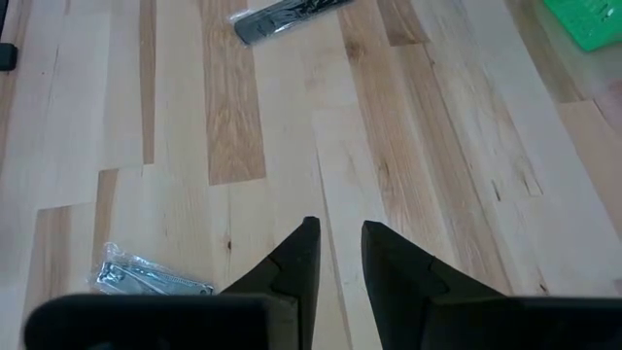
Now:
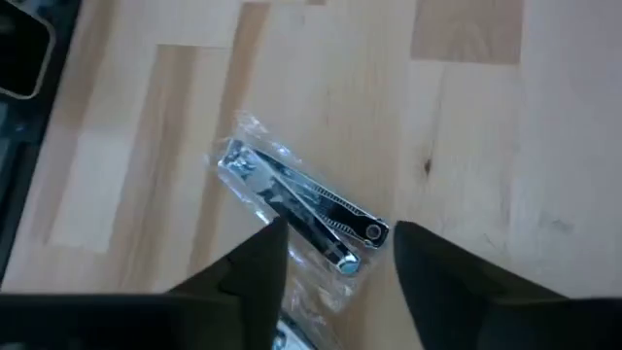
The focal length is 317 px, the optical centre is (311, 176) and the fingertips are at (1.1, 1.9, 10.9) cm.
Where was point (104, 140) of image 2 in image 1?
out of view
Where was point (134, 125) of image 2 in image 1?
[26, 271]
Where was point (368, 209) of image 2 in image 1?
[199, 280]
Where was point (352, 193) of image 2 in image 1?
[187, 273]
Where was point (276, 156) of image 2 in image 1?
[135, 264]
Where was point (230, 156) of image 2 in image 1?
[104, 273]
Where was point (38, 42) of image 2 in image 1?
out of view
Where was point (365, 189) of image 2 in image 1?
[195, 268]
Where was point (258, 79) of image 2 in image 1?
[116, 218]
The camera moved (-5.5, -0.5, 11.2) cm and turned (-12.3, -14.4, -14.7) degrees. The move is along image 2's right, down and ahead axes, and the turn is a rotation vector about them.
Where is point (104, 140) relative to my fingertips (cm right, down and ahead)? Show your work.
Match in image 1: out of view, so can't triangulate
Depth ≈ 16.4 cm
Right of the camera = (x − centre x) × depth ÷ focal length = (104 − 311) × 16.4 ÷ 317 = -10.7 cm
Down from the camera = (y − centre y) × depth ÷ focal length = (140 − 176) × 16.4 ÷ 317 = -1.9 cm
Offset = (right, down, depth) − fingertips = (-10.7, -1.9, 16.4) − (1.1, 1.9, 10.9) = (-11.8, -3.8, 5.5) cm
Is that point where the fingertips would close? no
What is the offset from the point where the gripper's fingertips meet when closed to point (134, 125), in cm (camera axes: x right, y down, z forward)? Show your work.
Match in image 1: (26, 271)
Lens distortion: small, but there's too little parallax to triangulate reliably
Depth ≈ 16.2 cm
Right of the camera = (x − centre x) × depth ÷ focal length = (134 − 311) × 16.2 ÷ 317 = -9.0 cm
Down from the camera = (y − centre y) × depth ÷ focal length = (125 − 176) × 16.2 ÷ 317 = -2.6 cm
Offset = (right, down, depth) − fingertips = (-9.0, -2.6, 16.2) − (1.1, 1.9, 10.9) = (-10.1, -4.5, 5.3) cm
Is that point where the fingertips would close? no
